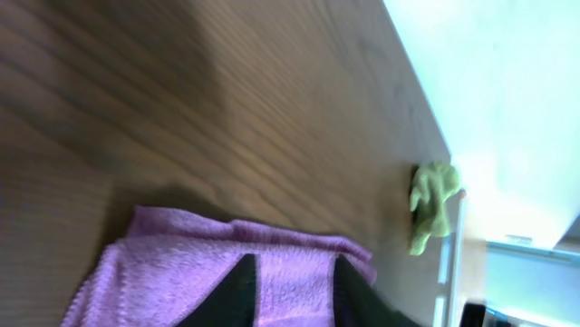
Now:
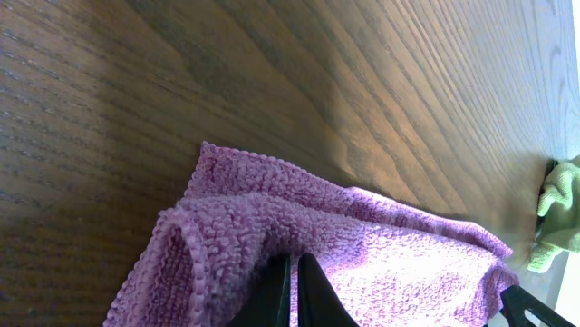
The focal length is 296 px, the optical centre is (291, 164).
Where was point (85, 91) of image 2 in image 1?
[17, 187]
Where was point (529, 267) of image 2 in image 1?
[411, 252]
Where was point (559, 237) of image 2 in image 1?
[425, 225]
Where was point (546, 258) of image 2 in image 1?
[420, 243]
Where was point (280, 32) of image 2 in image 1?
[150, 126]
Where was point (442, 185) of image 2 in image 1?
[307, 202]
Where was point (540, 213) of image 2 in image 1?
[411, 208]
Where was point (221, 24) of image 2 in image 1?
[106, 131]
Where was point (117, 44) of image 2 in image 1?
[36, 157]
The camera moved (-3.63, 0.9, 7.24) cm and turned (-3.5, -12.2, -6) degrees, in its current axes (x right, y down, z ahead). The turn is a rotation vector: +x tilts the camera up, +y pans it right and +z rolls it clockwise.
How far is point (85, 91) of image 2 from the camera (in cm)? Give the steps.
Same point in image 1: (17, 187)
Lens distortion: small
With the camera's turn undone = (17, 187) rotated by (3.5, 12.2, 6) degrees = (116, 145)
Disparity in y = 145 - 91 = 54 px
Pixels from centre = 145 - 164 = -19 px
Depth = (focal length · move down - pixels from centre · move ahead) / disparity = (296 · 0.9 - (-19) · 7.24) / 54 = (266.4 - (-137.56)) / 54 = 403.96 / 54 = 7.5 cm
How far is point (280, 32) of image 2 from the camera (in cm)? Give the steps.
Same point in image 1: (150, 126)
Lens distortion: small
With the camera's turn undone = (150, 126) rotated by (3.5, 12.2, 6) degrees = (225, 100)
Disparity in y = 100 - 32 = 68 px
Pixels from centre = 100 - 164 = -64 px
Depth = (focal length · move down - pixels from centre · move ahead) / disparity = (296 · 0.9 - (-64) · 7.24) / 68 = (266.4 - (-463.36)) / 68 = 729.76 / 68 = 10.7 cm
